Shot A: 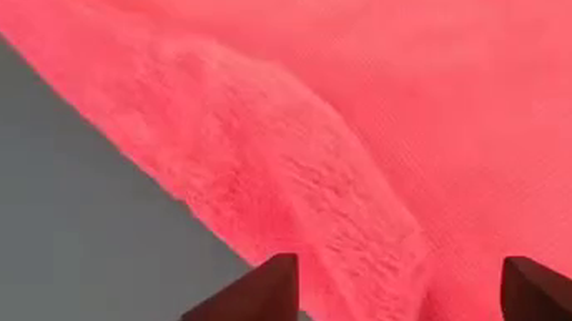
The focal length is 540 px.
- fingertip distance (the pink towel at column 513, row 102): 3.8 inches.
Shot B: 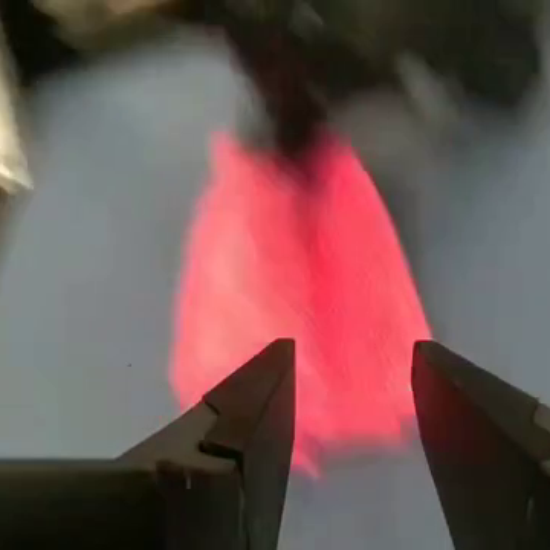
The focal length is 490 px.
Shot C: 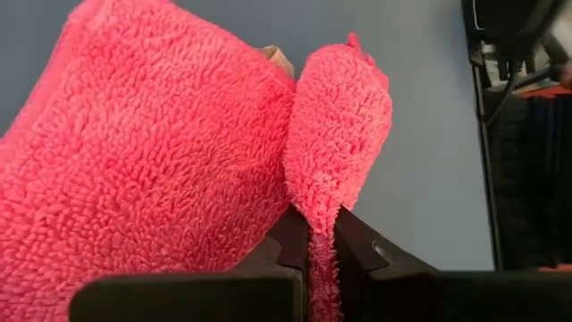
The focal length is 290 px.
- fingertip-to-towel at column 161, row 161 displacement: 2.1 inches to the left / 0.9 inches up / 0.1 inches back.
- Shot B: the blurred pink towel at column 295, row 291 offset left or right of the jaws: 0.6 inches to the left.
